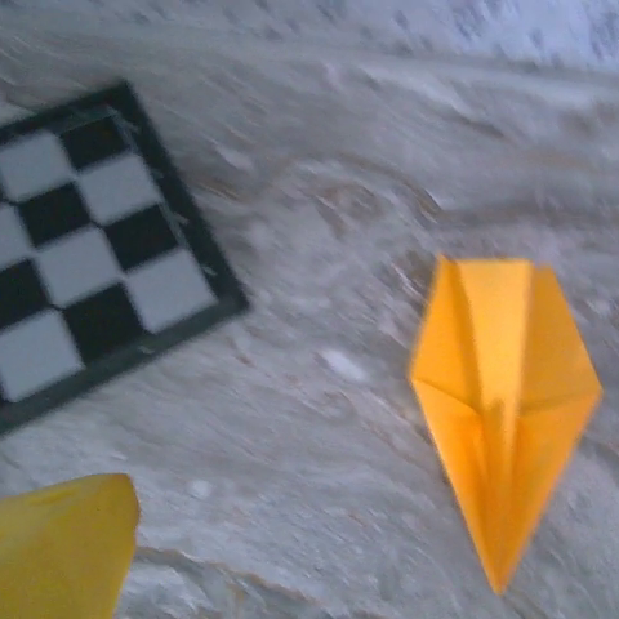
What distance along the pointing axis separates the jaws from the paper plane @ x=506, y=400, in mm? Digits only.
178
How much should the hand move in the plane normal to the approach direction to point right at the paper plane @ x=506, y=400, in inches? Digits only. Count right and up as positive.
(2.9, -4.1)
